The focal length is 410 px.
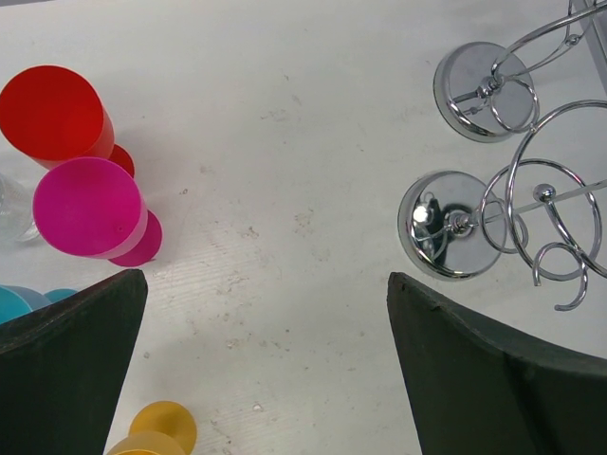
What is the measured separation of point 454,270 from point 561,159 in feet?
0.821

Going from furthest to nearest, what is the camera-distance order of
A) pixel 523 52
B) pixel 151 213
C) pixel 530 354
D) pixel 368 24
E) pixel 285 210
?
1. pixel 523 52
2. pixel 368 24
3. pixel 285 210
4. pixel 151 213
5. pixel 530 354

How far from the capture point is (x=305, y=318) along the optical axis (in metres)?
0.503

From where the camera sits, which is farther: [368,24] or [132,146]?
[368,24]

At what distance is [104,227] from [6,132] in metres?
0.110

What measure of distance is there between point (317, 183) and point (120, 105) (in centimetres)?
26.5

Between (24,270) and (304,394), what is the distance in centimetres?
35.7

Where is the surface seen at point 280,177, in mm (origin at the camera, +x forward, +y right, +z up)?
(526, -31, 63)

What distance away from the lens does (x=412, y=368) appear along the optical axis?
0.401 feet

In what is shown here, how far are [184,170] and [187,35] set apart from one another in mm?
184

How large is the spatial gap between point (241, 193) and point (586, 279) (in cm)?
36.0

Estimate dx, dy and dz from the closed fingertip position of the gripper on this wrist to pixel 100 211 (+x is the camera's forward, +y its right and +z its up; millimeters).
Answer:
(177, -153, 32)

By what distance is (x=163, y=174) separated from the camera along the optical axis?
0.496m

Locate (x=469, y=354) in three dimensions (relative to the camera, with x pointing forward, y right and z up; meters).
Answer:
(0.087, 0.034, -0.026)

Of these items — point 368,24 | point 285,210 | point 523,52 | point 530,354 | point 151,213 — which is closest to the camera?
point 530,354

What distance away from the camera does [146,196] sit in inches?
19.20

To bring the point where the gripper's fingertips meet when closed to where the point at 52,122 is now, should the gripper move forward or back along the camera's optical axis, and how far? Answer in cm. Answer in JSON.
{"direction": "forward", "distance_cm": 18.0}

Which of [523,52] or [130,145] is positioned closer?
[130,145]

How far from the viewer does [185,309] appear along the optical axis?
1.562 feet

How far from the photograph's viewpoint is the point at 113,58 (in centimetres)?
50.6

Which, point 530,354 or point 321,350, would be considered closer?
point 530,354

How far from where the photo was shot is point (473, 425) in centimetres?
8.4

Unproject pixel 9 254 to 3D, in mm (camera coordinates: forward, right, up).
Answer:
(445, -336, -31)

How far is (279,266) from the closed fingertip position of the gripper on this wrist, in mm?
360

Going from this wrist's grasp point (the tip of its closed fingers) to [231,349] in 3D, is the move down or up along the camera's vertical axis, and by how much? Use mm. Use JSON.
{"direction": "down", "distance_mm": 126}

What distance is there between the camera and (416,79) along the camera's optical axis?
59.0 centimetres

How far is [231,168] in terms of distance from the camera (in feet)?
1.689
